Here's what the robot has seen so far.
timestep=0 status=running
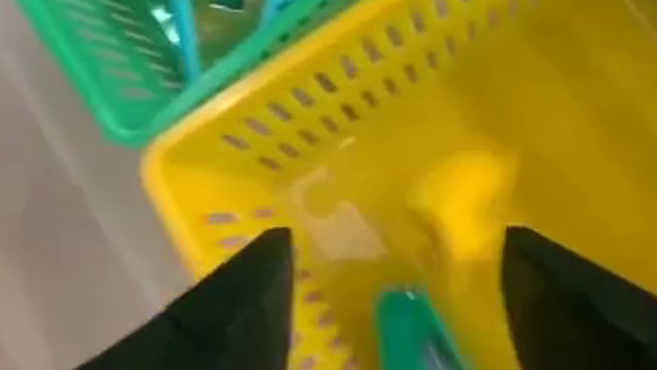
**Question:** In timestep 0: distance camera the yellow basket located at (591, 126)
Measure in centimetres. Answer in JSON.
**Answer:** {"value_cm": 18.4}

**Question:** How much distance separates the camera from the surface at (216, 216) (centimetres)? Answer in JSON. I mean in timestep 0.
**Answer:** {"value_cm": 16.4}

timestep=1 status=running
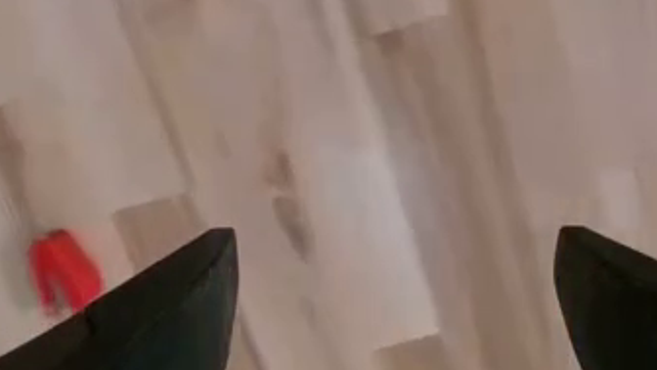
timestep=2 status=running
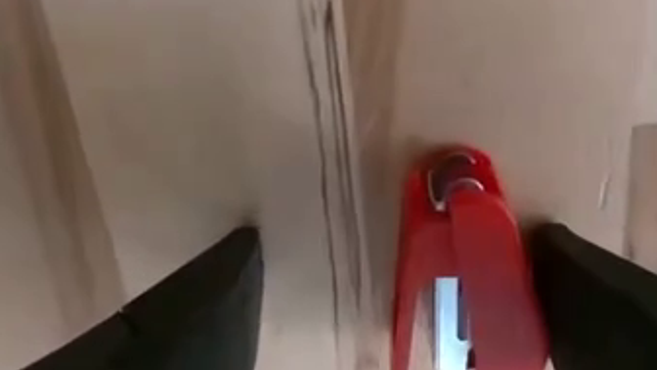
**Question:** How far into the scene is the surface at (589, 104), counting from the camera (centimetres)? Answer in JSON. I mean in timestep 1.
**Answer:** {"value_cm": 27.7}

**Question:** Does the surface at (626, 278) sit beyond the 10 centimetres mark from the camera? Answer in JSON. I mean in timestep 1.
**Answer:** {"value": false}

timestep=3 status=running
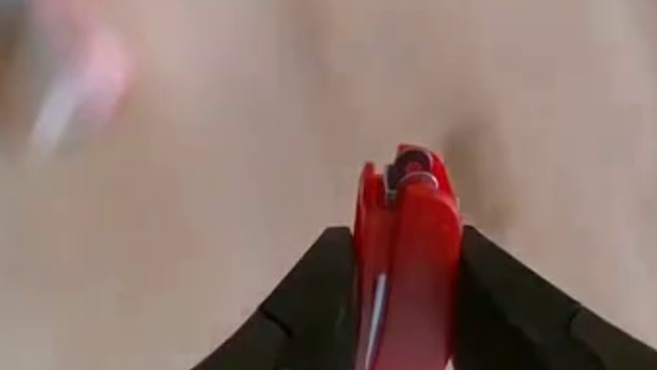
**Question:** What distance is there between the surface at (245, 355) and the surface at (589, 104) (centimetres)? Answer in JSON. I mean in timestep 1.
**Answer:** {"value_cm": 20.1}

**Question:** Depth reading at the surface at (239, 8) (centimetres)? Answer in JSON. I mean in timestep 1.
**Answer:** {"value_cm": 27.7}

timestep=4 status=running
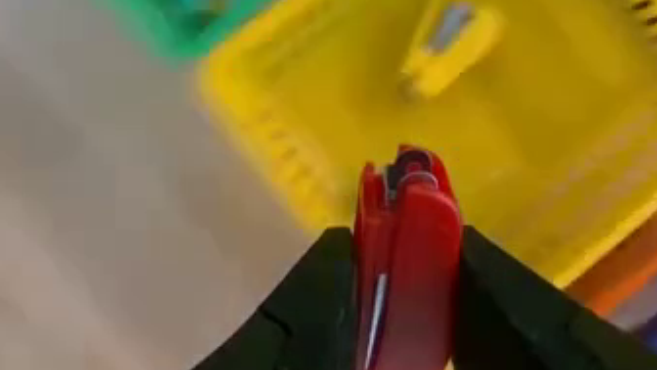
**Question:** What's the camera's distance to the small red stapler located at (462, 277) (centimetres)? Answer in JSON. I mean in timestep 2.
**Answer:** {"value_cm": 8.2}

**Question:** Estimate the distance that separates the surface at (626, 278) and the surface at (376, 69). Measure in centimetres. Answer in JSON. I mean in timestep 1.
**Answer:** {"value_cm": 20.7}

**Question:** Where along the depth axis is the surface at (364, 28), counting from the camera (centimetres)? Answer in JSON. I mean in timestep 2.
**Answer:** {"value_cm": 7.8}

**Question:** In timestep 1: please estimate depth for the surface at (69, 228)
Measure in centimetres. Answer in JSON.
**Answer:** {"value_cm": 30.9}

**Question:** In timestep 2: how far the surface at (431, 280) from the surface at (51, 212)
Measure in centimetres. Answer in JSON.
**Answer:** {"value_cm": 5.5}

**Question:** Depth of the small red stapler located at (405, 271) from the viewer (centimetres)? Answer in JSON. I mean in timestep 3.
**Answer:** {"value_cm": 8.9}

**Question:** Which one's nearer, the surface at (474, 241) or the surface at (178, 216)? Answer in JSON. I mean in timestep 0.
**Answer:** {"value": "surface at (178, 216)"}

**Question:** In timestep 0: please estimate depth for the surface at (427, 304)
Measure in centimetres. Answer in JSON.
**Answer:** {"value_cm": 17.8}

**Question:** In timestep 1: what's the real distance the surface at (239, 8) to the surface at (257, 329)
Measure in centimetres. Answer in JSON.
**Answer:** {"value_cm": 15.3}

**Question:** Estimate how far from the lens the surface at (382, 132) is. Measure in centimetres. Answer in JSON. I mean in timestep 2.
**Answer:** {"value_cm": 8.2}

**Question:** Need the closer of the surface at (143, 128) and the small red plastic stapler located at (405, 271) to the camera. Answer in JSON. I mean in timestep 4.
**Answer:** {"value": "small red plastic stapler located at (405, 271)"}

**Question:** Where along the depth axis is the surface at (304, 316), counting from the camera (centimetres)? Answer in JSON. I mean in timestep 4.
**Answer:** {"value_cm": 7.4}

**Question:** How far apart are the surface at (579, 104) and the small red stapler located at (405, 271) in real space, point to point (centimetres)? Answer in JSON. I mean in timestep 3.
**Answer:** {"value_cm": 11.0}

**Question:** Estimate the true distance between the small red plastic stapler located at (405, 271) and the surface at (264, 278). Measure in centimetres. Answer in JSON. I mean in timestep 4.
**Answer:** {"value_cm": 14.9}

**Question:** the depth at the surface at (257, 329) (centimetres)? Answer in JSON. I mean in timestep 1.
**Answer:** {"value_cm": 31.6}

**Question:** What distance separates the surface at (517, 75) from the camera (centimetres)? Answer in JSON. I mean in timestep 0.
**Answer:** {"value_cm": 18.9}

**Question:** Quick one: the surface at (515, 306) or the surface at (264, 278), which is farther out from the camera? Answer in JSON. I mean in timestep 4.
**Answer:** {"value": "surface at (264, 278)"}

